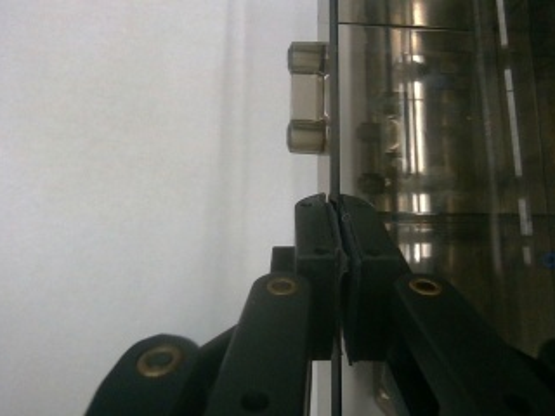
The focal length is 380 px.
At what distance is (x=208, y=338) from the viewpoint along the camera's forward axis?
7.25 inches

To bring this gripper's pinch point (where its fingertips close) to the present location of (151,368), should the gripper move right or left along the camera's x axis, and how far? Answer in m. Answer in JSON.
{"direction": "left", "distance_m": 0.032}

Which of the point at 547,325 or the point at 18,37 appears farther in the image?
the point at 18,37

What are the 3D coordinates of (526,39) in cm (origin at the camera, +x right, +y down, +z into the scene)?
(14.1, -9.6, 20.5)

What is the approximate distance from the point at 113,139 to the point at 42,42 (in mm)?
67

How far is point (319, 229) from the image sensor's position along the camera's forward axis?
0.089 metres

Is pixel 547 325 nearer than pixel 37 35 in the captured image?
Yes

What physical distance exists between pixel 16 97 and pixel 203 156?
10.1 cm

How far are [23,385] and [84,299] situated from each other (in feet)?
0.151

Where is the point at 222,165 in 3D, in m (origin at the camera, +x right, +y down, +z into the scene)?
(-0.028, -0.022, 0.197)

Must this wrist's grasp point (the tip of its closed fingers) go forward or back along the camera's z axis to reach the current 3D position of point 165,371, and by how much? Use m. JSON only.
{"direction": "back", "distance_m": 0.058}

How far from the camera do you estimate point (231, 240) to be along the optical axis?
0.191 meters

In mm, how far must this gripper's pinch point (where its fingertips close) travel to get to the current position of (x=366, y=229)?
25

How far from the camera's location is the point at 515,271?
18.7 centimetres

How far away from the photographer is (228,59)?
206mm

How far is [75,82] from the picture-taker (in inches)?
7.93

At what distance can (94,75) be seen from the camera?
0.202 meters

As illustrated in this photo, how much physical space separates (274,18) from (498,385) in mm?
210

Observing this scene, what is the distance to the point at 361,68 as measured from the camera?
0.208 metres

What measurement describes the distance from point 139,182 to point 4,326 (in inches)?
3.59

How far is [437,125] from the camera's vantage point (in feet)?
0.655

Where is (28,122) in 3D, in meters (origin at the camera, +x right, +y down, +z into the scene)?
(-0.127, -0.044, 0.197)

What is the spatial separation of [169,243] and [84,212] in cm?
4.5

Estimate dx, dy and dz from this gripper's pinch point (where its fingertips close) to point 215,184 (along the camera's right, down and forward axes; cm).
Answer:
(-4.5, -1.8, 8.4)
